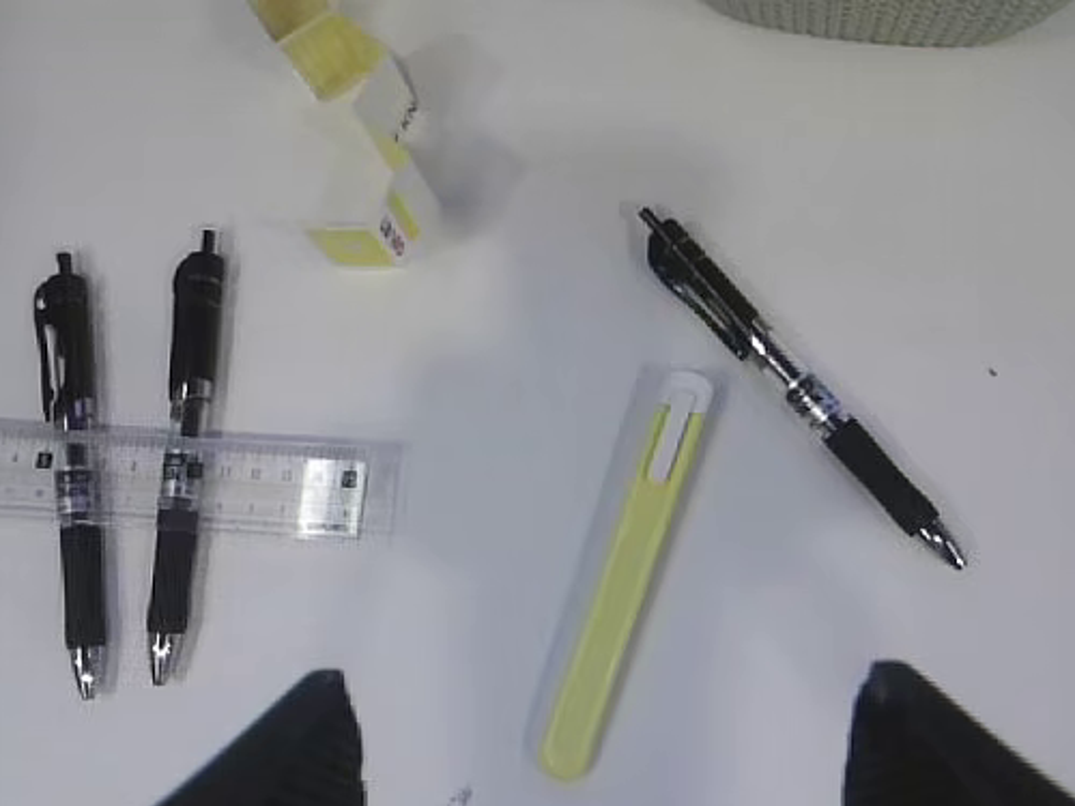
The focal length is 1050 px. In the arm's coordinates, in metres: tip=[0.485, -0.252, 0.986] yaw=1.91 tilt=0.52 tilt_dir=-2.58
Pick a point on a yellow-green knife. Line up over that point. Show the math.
Yellow-green knife: at (624, 568)
Where the gripper would land: (666, 609)
Gap right in the image ≈ -0.012 m
Gap up in the image ≈ 0.013 m
Image right, in the arm's axes = (cos(yaw), sin(yaw)) = (cos(1.91), sin(1.91)) = (-0.333, 0.943)
Image up, in the arm's axes = (-sin(yaw), cos(yaw)) = (-0.943, -0.333)
Move = gap right × image right + gap up × image up = -0.012 × (-0.333, 0.943) + 0.013 × (-0.943, -0.333) = (-0.008, -0.016) m
New position = tip + move = (0.485, -0.252) + (-0.008, -0.016) = (0.477, -0.268) m
Distance to move = √((-0.008)² + (-0.016)²) = 0.018 m
Lined up to begin with (within 0.02 m)? 0.018 < 0.02, so yes
